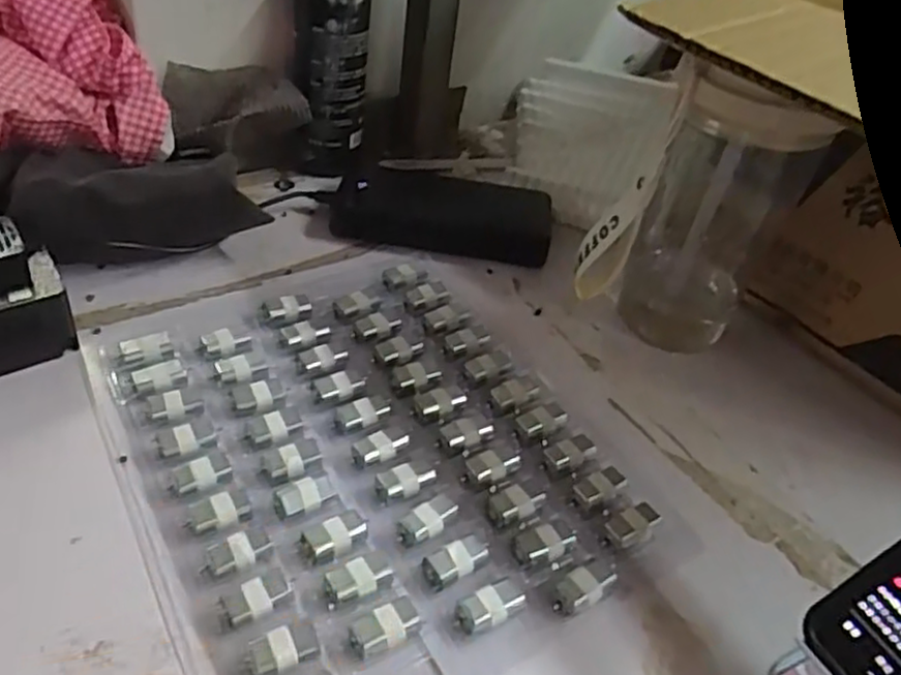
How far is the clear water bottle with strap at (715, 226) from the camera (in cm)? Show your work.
Edges: (768, 90), (649, 345)
Real span ≈ 16.9 cm
Apparent span = sqrt((768 - 649)^2 + (345 - 90)^2) = 281 px
Focal length ≈ 730 px
Depth = focal length * real span / apparent span = 730 * 16.9 / 281 = 43.9 cm
